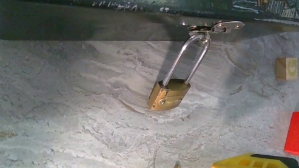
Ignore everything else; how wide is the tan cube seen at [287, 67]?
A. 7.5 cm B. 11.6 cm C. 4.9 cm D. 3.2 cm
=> D
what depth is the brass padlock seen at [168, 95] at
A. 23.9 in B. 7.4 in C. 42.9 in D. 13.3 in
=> B
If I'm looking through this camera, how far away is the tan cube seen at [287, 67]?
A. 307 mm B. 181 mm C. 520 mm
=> A
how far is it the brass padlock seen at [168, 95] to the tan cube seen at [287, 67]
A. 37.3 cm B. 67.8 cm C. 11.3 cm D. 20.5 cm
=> D
